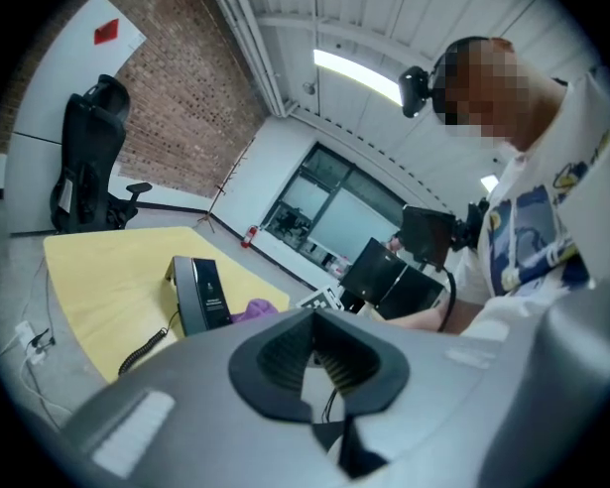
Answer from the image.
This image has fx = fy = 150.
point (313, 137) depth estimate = 2.54 metres
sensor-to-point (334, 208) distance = 2.92 metres
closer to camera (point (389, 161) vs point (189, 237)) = point (189, 237)
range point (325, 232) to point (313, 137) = 1.92 metres
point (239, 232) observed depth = 2.82 metres
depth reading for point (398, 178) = 2.33 metres
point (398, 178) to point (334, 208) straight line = 1.35 metres
